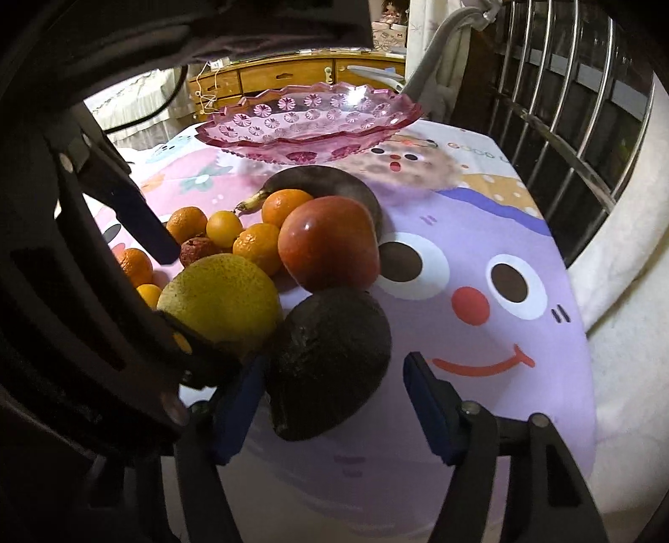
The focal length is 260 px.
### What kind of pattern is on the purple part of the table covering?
A cartoon smiling face

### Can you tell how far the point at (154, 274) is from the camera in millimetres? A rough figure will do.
around 200 mm

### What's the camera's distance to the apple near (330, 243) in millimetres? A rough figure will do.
around 134 mm

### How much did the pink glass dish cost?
Can't tell from the photo

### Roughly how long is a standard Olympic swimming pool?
About 50 metres

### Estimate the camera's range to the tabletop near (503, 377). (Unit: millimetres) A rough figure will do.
around 136 mm

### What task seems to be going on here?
Picking up fruit with a gripper

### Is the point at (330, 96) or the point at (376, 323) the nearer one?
the point at (376, 323)

